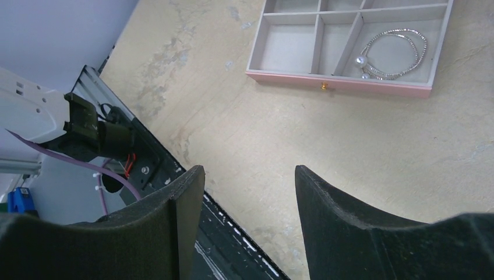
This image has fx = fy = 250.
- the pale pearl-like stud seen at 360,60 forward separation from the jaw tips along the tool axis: 17.7 centimeters
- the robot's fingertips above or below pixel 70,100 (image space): below
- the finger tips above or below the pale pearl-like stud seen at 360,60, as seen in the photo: below
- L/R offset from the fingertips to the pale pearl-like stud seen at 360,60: 12.9 centimeters to the right
